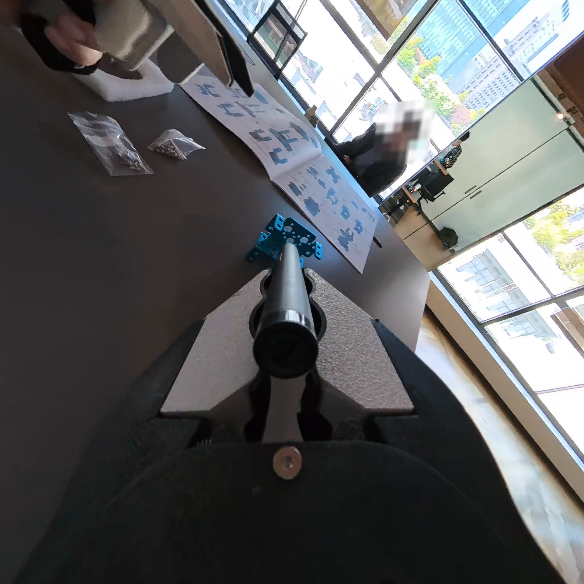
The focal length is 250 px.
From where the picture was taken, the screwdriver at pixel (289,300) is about 0.08 m away.
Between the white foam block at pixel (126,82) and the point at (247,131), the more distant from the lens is the point at (247,131).
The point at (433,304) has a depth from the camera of 3.33 m.
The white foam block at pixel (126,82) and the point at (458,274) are 3.90 m apart.
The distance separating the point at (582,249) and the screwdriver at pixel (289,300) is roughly 4.03 m.
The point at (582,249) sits 2.61 m from the camera.
